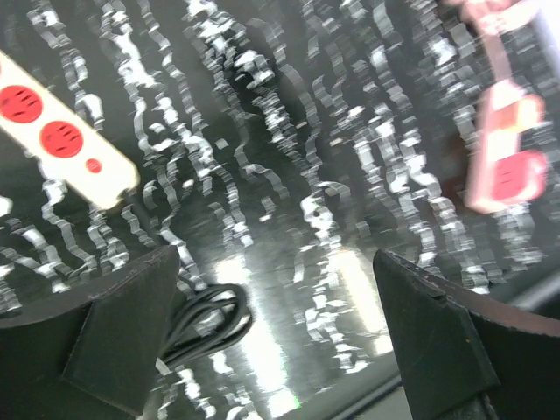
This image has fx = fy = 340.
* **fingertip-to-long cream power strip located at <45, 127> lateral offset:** 20.7cm left.
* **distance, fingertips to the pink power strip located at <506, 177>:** 42.3cm.
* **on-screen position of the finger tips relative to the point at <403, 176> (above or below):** Below.
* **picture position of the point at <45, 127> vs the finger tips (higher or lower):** Higher.
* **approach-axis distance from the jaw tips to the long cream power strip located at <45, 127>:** 16.7cm.
